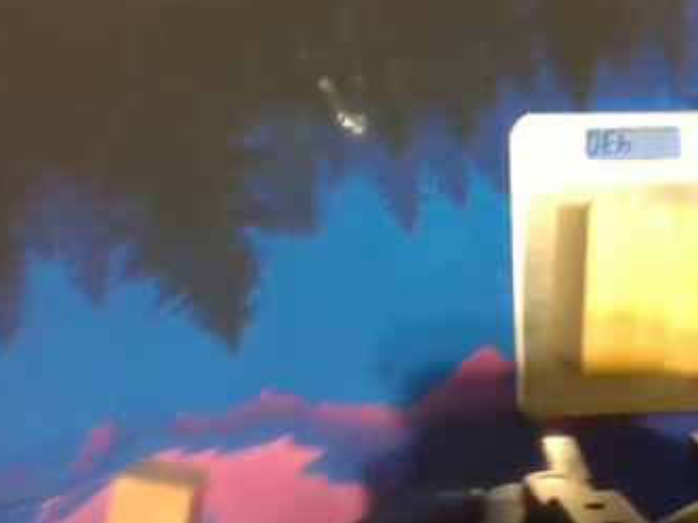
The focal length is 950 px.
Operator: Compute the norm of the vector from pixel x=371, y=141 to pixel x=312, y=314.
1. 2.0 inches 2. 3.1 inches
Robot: 2. 3.1 inches
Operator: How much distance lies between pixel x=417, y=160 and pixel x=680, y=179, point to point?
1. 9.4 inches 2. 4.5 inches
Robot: 2. 4.5 inches
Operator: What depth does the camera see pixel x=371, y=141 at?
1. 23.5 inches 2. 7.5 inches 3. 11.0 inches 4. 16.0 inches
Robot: 4. 16.0 inches
